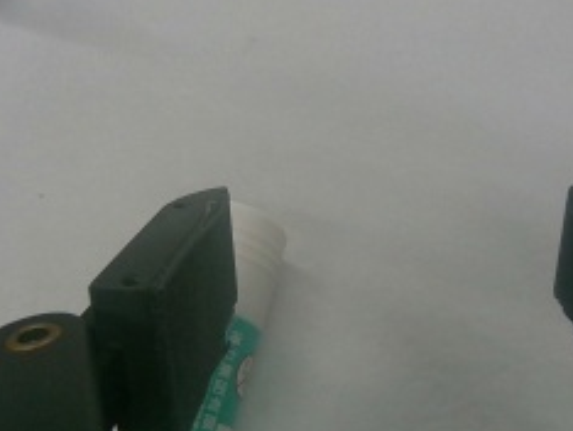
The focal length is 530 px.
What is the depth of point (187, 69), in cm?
17.5
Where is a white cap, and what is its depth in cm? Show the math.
Position in the image: (260, 238)
Edges: (257, 213), (263, 327)
Size in the image = √((263 − 257)² + (327 − 213)²) = 114 px
Physical size ≈ 2.7 cm
Distance from the camera = focal length × physical size ÷ size in the image = 530 × 2.7 ÷ 114 = 12.6 cm
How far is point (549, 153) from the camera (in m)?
0.17
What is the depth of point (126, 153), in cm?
15.9
